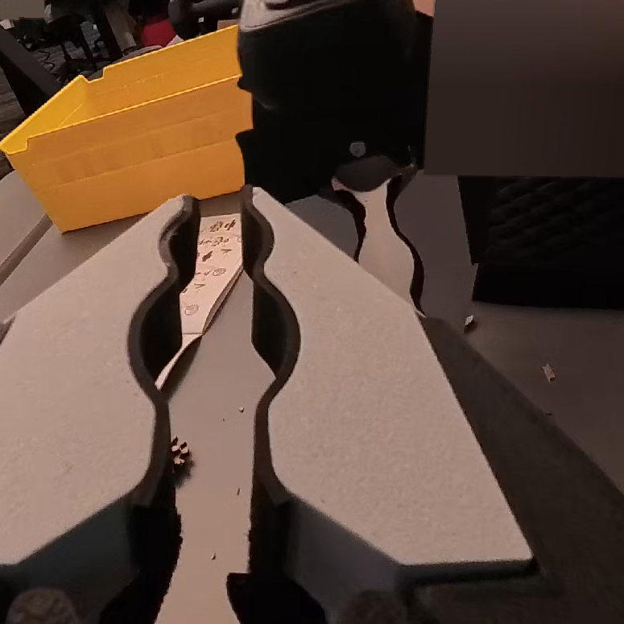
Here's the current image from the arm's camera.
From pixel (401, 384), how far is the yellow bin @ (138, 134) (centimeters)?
Around 49.3 cm, point to point.
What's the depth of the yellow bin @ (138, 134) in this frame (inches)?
Close to 20.7 in.
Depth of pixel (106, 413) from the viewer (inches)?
Its depth is about 3.1 in.
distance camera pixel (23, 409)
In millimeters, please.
It's roughly 78 mm from the lens.
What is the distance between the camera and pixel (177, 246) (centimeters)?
11.4 cm, roughly.
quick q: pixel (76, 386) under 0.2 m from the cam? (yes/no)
yes
